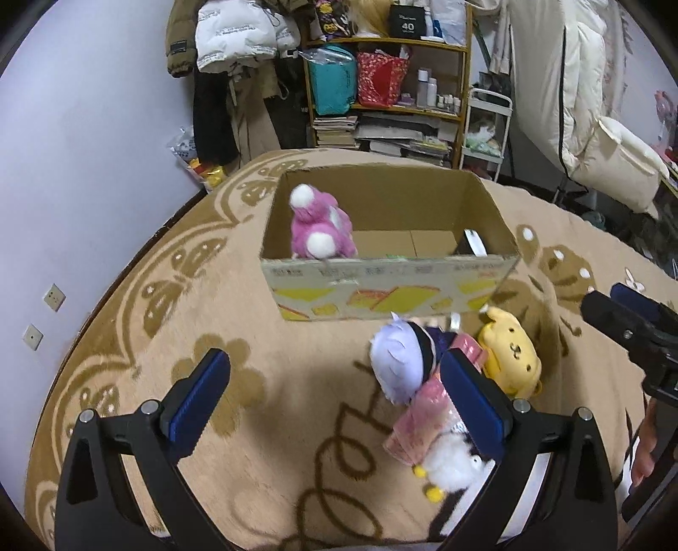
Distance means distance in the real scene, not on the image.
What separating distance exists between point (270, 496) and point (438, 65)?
146.8 centimetres

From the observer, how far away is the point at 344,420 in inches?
8.93

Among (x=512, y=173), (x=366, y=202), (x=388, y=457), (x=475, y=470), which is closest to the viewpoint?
(x=475, y=470)

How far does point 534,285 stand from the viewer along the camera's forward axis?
0.31 m

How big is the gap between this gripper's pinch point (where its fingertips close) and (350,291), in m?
0.12

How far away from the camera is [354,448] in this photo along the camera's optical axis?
0.21 meters

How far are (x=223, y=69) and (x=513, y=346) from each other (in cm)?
109.5

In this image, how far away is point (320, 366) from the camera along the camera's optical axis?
26.3 cm

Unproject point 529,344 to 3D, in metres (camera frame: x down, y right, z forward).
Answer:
(0.072, 0.208, 0.217)

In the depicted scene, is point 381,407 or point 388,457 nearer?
point 388,457

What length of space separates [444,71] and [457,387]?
134.8 centimetres

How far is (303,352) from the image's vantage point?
10.78 inches

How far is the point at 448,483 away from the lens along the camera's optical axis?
155 millimetres

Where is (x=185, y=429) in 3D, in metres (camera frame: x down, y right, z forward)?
(0.048, -0.048, 0.063)

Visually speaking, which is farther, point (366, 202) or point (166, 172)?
point (166, 172)

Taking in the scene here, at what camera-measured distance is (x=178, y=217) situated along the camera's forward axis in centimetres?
115.6

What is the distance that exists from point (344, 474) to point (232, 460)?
108 millimetres

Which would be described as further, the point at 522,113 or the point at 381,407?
the point at 522,113

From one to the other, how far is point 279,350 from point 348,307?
0.09m

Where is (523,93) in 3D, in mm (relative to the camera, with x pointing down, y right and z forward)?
(-685, 702, 599)

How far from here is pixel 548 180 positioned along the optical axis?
1067 millimetres

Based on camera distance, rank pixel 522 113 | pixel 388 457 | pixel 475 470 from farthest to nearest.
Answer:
pixel 522 113 > pixel 388 457 > pixel 475 470

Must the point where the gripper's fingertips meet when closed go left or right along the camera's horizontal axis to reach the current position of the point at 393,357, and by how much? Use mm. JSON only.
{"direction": "right", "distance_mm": 50}

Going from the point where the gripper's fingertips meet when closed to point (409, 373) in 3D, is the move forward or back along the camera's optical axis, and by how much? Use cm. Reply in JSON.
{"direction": "forward", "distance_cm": 8.2}

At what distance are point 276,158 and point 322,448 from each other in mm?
621

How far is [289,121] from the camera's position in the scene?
1.09 metres

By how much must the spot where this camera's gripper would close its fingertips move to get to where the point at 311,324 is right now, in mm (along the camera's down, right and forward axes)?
(19, -27, 164)
